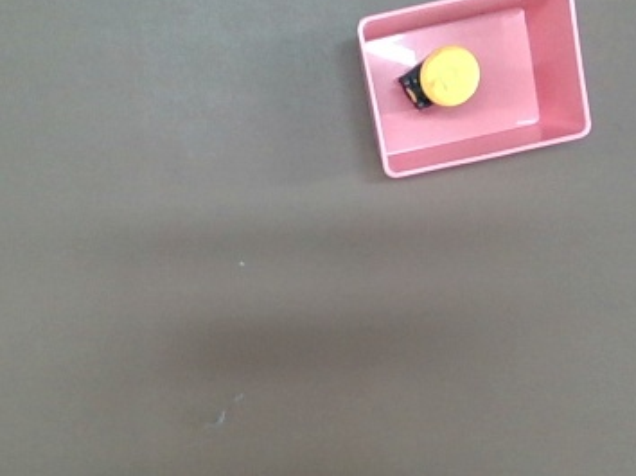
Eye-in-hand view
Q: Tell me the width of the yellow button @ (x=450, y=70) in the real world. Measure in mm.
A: Probably around 38 millimeters.
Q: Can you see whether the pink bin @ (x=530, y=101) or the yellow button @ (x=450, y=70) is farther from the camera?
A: Farther: the pink bin
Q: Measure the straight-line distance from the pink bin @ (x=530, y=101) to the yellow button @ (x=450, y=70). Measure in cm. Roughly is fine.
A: That's roughly 12 centimeters.
